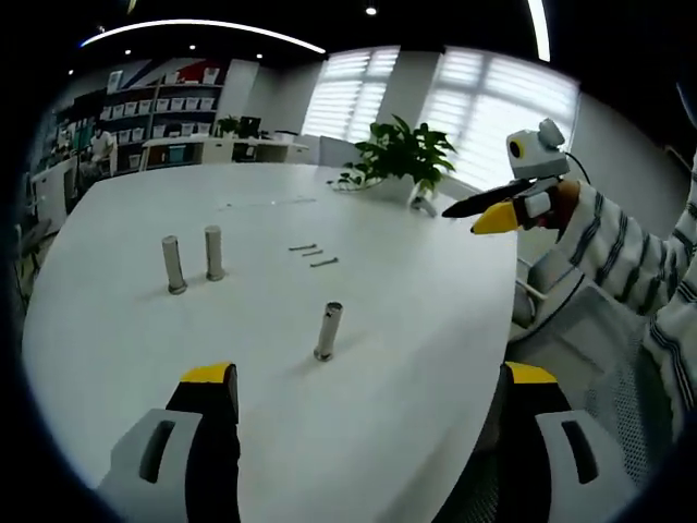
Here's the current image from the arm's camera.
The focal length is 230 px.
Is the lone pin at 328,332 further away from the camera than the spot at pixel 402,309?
No
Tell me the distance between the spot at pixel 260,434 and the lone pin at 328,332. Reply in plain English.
Around 4.0 inches.
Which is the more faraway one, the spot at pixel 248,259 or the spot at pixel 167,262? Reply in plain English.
It's the spot at pixel 248,259.
